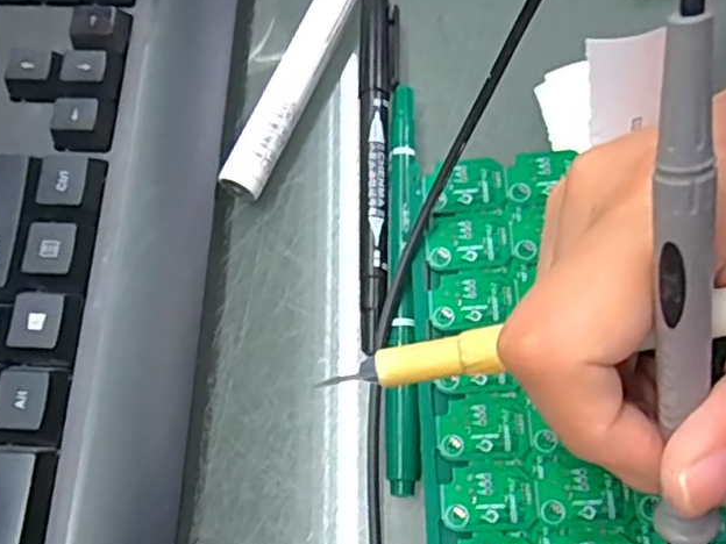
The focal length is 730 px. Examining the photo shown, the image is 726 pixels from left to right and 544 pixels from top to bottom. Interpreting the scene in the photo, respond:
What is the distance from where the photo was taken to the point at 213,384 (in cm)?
24.0

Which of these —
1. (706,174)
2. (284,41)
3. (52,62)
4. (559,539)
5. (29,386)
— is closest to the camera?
(706,174)

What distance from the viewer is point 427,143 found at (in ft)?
0.86

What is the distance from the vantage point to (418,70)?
0.907ft

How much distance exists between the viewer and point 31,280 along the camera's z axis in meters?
0.23

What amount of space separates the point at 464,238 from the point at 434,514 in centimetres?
8.4

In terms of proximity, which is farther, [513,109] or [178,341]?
[513,109]

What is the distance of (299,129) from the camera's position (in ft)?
0.89

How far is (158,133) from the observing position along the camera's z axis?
26.1cm

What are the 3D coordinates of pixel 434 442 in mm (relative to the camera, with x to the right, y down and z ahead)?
(21, 49, 206)

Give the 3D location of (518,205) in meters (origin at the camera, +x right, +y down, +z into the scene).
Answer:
(0.049, -0.020, 0.230)

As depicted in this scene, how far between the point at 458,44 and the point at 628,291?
17.2 centimetres

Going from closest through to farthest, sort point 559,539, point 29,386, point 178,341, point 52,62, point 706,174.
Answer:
point 706,174
point 559,539
point 29,386
point 178,341
point 52,62

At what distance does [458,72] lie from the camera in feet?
0.90

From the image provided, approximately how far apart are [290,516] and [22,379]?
9.0 cm

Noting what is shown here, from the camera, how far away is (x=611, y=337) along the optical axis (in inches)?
5.23

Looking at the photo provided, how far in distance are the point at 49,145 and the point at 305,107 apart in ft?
0.29

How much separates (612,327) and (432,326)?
0.299 ft

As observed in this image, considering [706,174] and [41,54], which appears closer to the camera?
[706,174]

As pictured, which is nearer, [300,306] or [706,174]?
[706,174]

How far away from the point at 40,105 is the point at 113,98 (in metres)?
0.03

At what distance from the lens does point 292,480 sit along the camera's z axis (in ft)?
0.73

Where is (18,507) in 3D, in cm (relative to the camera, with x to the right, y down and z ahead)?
(-9.7, 6.6, 20.2)
